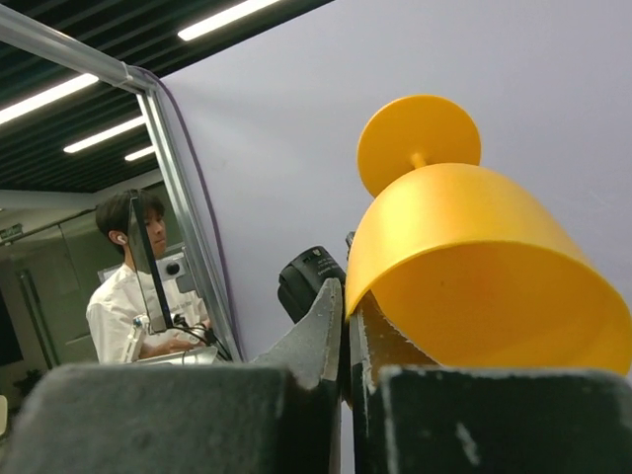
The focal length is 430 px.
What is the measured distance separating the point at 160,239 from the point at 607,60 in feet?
4.196

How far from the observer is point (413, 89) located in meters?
0.696

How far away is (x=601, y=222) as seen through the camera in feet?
2.102

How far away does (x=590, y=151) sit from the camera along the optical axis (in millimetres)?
637

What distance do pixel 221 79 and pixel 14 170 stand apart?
3761 mm

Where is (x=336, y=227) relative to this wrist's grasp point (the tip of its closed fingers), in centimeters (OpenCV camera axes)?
(2.6, -3.4, 59.8)

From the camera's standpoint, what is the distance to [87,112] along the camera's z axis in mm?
3213

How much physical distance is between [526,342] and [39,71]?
3.149 metres

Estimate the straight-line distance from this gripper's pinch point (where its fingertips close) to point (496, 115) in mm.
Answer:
627

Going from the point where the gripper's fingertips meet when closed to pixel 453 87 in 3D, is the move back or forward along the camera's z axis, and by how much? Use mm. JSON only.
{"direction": "forward", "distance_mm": 531}

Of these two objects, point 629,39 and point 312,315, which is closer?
point 312,315

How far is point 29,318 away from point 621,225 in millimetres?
5568

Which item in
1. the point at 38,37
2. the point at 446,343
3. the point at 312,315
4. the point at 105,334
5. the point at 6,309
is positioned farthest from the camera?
the point at 6,309

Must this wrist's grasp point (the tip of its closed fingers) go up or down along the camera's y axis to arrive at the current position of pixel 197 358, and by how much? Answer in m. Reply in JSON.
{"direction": "down", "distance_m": 0.211}

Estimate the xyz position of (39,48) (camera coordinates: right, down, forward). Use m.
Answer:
(-0.362, -0.248, 0.592)

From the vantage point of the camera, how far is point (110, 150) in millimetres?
3902

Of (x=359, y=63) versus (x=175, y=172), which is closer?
(x=359, y=63)

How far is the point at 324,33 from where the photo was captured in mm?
725

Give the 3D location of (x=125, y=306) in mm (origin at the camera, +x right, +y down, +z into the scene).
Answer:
(-527, 195, 1235)

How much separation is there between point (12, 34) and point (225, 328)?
20.54 inches

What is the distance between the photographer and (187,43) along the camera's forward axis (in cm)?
258.8

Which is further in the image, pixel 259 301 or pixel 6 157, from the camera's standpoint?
pixel 6 157

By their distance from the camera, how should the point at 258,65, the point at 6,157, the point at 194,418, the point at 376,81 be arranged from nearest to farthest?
the point at 194,418, the point at 376,81, the point at 258,65, the point at 6,157

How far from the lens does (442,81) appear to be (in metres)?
0.683

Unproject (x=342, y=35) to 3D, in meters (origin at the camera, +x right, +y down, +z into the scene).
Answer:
(0.045, -0.341, 0.718)

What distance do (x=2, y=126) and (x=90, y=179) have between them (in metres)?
1.262

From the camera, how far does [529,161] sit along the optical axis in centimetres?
66.0
